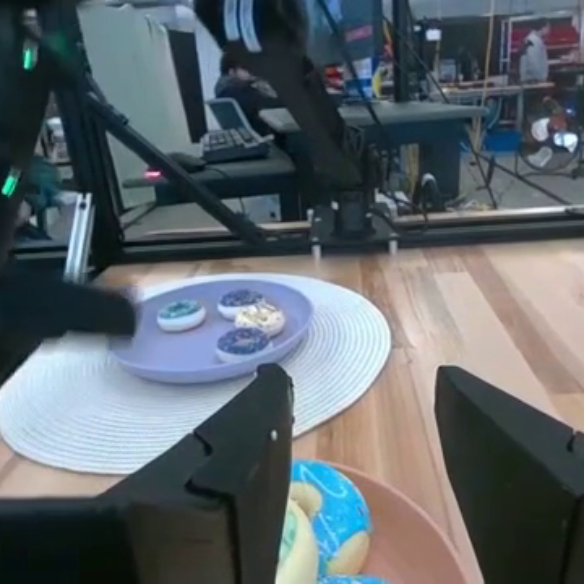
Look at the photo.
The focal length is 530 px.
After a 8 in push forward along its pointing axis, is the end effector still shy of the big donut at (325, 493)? No.
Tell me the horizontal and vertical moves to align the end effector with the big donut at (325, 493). 0.2 in left and 5.3 in down should do it.
